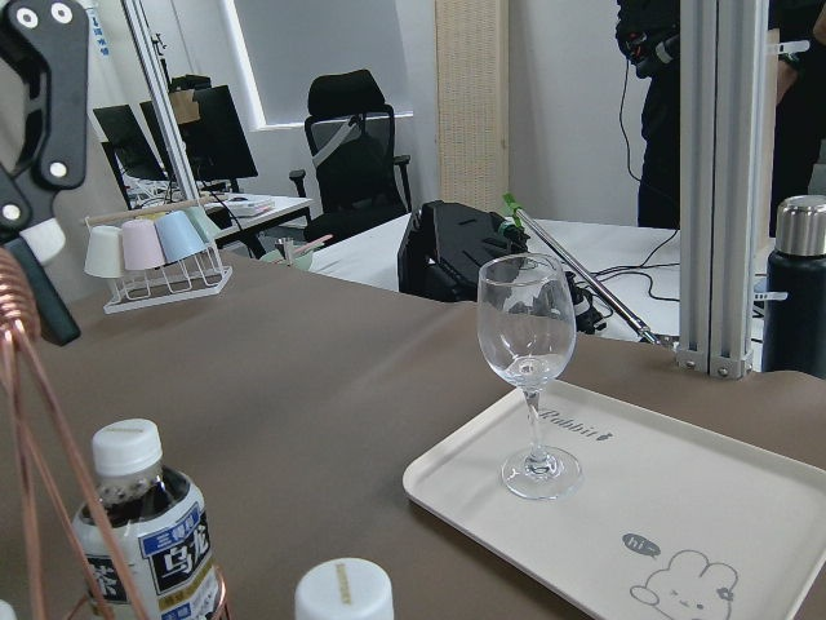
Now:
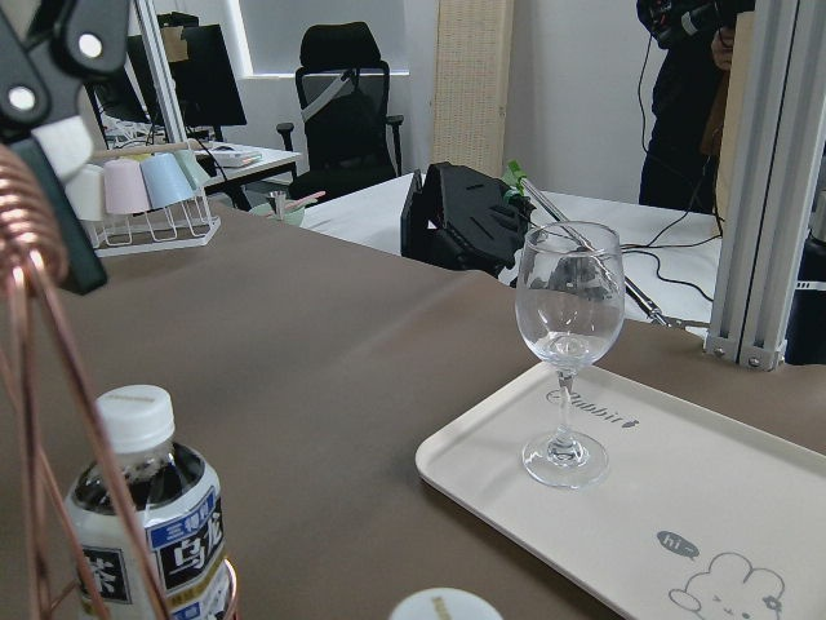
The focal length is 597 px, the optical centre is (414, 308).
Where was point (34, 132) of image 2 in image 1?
[21, 233]
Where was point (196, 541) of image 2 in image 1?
[183, 549]
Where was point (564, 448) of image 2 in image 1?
[539, 463]
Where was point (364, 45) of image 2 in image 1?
[369, 91]
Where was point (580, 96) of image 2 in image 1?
[579, 124]
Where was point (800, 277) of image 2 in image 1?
[767, 288]
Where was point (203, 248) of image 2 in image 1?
[216, 296]
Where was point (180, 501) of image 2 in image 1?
[167, 515]
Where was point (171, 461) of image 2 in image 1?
[159, 482]
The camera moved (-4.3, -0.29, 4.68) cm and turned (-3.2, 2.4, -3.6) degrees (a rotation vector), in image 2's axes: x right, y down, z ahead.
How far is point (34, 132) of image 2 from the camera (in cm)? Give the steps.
In image 1: (21, 233)
Lens distortion: small
Without the rotation = (21, 233) rotated by (3.2, -2.4, 3.6) degrees = (-13, 170)
Shift in x = -13 - 34 = -47 px
Pixels from centre = -13 - 414 = -427 px
Depth = (focal length × move right - pixels from centre × move ahead) / shift = (597 × (-4.3) - (-427) × 4.68) / (-47) = (-2567.1 - (-1998.36)) / (-47) = -568.74 / (-47) = 12.1 cm
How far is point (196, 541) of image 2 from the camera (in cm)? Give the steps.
In image 1: (183, 549)
Lens distortion: small
Without the rotation = (183, 549) rotated by (3.2, -2.4, 3.6) degrees = (145, 499)
Shift in x = 145 - 196 = -51 px
Pixels from centre = 145 - 414 = -269 px
Depth = (focal length × move right - pixels from centre × move ahead) / shift = (597 × (-4.3) - (-269) × 4.68) / (-51) = (-2567.1 - (-1258.92)) / (-51) = -1308.18 / (-51) = 25.7 cm
